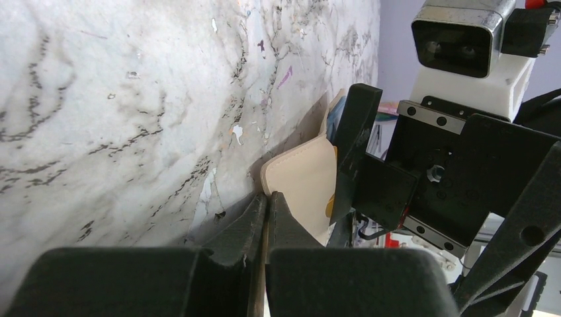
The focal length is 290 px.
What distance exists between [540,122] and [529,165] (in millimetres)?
73

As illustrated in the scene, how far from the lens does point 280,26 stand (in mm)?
157

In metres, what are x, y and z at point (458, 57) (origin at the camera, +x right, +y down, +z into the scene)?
(0.100, -0.060, 0.163)

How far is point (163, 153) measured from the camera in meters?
0.09

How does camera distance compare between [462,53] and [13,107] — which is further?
[462,53]

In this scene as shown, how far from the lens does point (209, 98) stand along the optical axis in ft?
0.35

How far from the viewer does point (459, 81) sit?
17.3 centimetres

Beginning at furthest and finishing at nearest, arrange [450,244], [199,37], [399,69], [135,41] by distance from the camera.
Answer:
[399,69], [450,244], [199,37], [135,41]

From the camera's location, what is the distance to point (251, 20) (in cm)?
12.9

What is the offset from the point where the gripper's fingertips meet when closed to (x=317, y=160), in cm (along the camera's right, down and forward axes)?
(2.7, -2.0, 2.0)

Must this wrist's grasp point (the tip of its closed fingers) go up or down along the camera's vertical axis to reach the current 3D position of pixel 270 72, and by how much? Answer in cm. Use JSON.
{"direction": "up", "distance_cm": 6.6}

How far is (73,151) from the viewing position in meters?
0.06

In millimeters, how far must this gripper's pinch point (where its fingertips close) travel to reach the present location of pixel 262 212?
35

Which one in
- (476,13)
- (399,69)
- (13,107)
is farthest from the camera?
(399,69)

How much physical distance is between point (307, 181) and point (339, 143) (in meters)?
0.05

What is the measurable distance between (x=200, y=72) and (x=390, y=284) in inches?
3.65

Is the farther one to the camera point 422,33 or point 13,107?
point 422,33

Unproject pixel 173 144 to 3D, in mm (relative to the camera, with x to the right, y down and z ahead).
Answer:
(-35, -5, 92)

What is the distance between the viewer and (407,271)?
32 millimetres

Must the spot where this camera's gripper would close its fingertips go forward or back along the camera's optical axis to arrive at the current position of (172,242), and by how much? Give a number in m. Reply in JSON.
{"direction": "back", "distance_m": 0.054}

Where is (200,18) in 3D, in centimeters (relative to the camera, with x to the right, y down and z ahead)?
(-2.8, -5.0, 9.8)

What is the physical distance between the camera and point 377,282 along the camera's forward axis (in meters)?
0.03

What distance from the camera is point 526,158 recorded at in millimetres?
148

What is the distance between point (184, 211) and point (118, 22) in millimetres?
60

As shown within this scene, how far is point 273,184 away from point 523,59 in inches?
5.99

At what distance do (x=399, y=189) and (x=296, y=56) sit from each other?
4.58 inches

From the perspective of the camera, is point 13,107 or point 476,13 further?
point 476,13
